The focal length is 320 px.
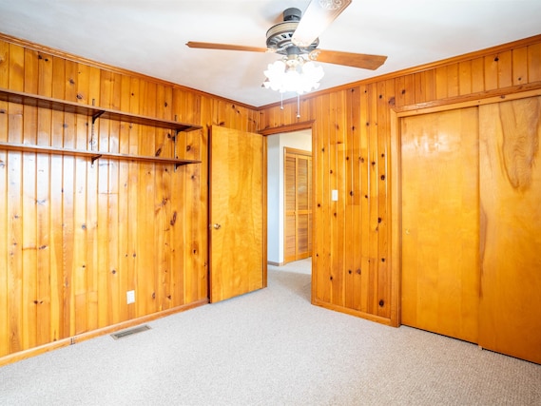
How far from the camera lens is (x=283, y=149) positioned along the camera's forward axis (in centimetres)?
565

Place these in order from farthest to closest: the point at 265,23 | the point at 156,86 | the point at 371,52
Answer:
the point at 156,86, the point at 371,52, the point at 265,23

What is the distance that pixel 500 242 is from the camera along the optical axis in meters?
2.43

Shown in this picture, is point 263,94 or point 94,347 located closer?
point 94,347

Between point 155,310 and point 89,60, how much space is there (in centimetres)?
235

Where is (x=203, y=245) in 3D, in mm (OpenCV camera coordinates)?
(-753, 486, 3584)

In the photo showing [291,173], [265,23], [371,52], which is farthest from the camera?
[291,173]

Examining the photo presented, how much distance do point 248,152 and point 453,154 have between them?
2.20 meters

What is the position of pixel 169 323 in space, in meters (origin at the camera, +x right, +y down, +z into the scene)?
(-0.96, 1.16, 3.03)

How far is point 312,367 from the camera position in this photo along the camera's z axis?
2236 millimetres

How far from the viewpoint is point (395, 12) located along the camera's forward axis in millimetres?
1977

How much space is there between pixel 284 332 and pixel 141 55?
2660 millimetres

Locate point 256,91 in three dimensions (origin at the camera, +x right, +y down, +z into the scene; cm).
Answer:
(-16, -122, 346)

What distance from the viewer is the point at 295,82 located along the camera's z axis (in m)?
1.79

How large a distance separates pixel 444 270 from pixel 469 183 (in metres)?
0.77

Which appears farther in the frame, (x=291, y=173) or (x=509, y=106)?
(x=291, y=173)

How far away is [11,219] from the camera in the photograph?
2.35m

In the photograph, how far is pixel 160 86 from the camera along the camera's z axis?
3.16 meters

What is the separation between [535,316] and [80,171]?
3.71m

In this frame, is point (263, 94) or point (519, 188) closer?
point (519, 188)

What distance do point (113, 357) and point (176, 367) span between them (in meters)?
0.54

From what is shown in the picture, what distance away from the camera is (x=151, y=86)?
310 cm

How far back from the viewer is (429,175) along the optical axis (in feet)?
9.20
